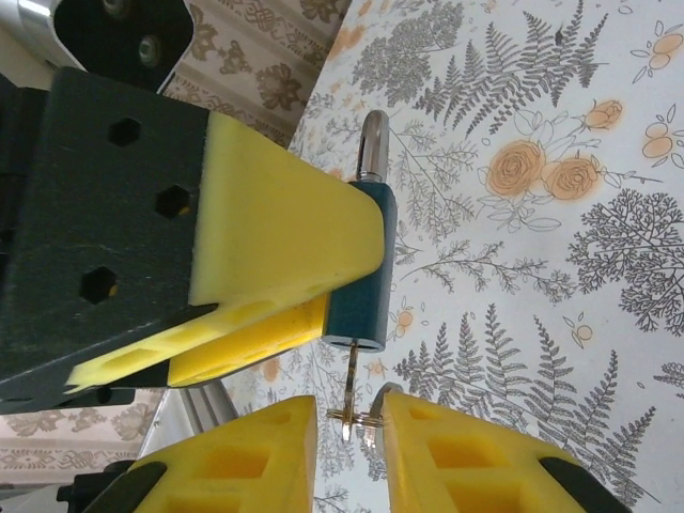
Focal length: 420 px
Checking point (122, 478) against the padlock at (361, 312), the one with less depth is point (122, 478).
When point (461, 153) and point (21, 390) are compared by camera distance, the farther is point (461, 153).
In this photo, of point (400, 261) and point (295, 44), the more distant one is point (295, 44).
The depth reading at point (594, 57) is 10.0in.
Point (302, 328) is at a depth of 4.5in.
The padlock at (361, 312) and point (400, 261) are 10.0in apart.
